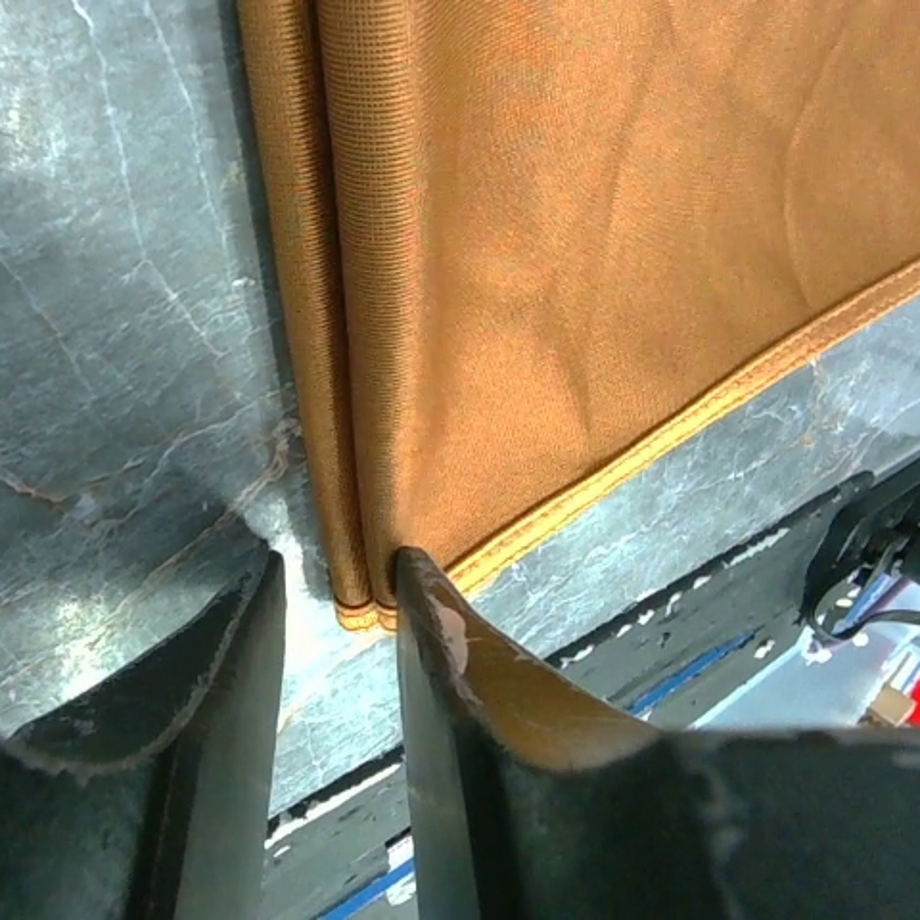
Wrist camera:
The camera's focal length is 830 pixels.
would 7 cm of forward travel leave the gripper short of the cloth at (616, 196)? no
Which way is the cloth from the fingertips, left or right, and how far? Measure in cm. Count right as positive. +5.3
